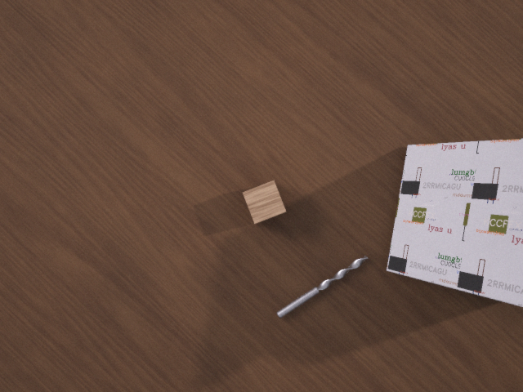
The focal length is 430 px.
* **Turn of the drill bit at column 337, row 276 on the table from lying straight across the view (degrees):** 33 degrees
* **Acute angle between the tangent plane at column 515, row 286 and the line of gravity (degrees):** 32 degrees
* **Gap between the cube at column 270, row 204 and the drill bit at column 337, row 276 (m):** 0.058 meters
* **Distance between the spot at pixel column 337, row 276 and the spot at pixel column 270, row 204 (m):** 0.074 meters
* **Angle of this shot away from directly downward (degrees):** 3 degrees
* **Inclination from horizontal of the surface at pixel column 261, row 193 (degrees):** 0 degrees
